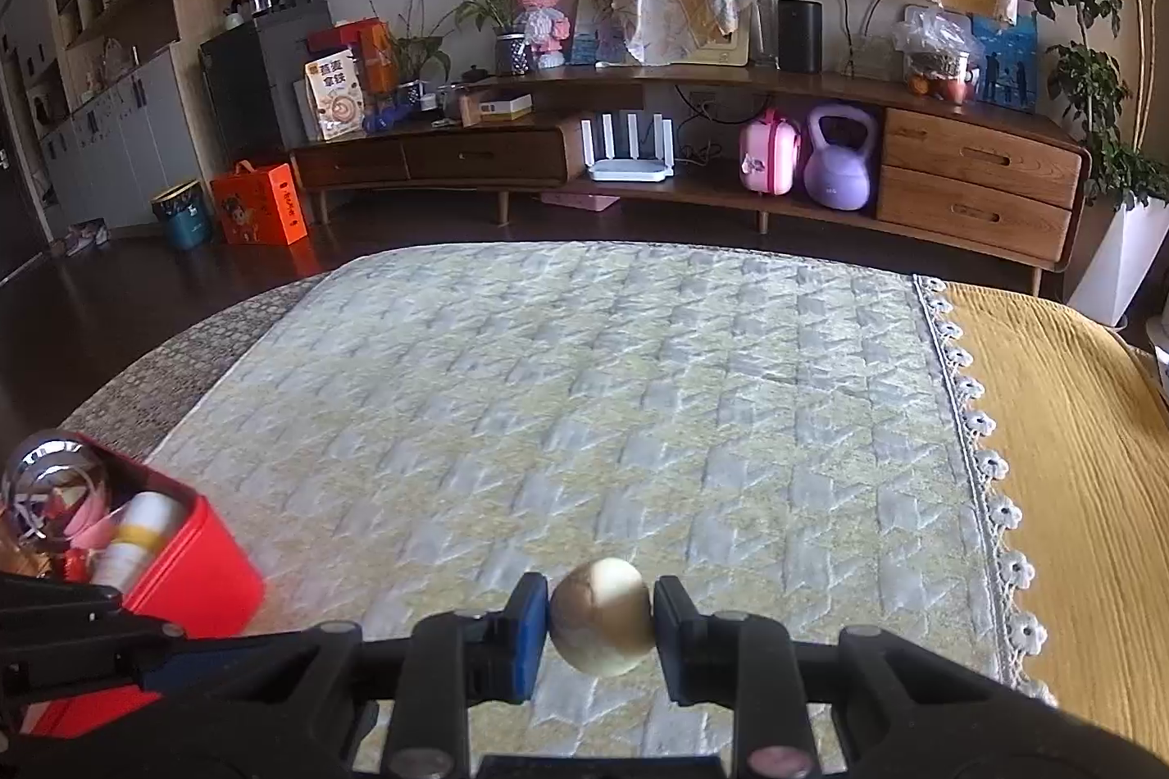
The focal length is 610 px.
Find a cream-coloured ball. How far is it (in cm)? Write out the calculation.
Pixel: (602, 617)
Edge pixels: (593, 561), (607, 675)
Apparent size = √((607 - 593)² + (675 - 561)²) = 115 px
True size ≈ 2.7 cm
Depth = focal length · true size / apparent size = 610 · 2.7 / 115 = 14.3 cm
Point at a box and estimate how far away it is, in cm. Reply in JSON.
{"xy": [198, 576], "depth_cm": 21.8}
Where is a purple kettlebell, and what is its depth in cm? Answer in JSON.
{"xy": [839, 157], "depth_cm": 128.5}
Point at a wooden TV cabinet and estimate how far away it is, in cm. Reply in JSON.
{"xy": [971, 157], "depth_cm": 110.9}
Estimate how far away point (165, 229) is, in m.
2.183
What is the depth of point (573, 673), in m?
0.224
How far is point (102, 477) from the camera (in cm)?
27.8
